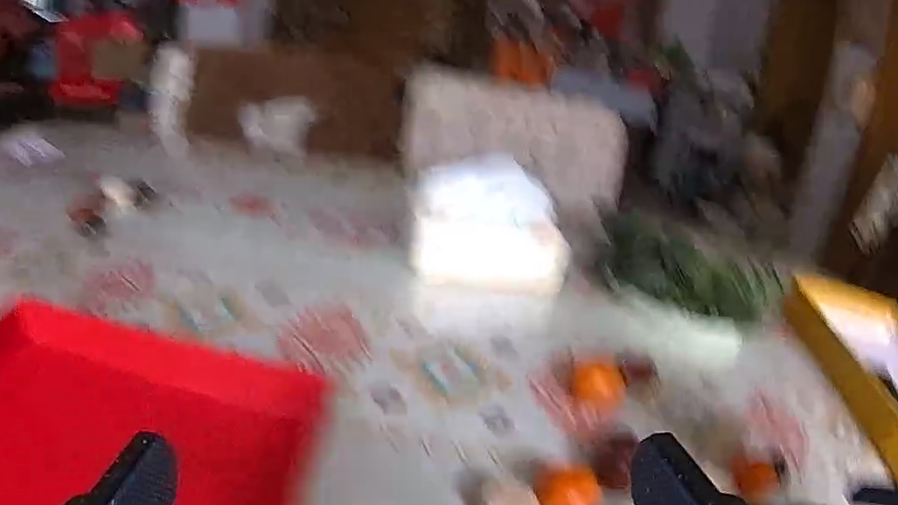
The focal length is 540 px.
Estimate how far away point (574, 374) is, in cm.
35.8
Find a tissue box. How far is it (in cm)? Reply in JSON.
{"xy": [453, 252], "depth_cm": 46.8}
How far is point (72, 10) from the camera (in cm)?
496.7
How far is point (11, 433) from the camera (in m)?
0.24
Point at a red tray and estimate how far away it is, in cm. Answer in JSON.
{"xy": [36, 409], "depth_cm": 26.6}
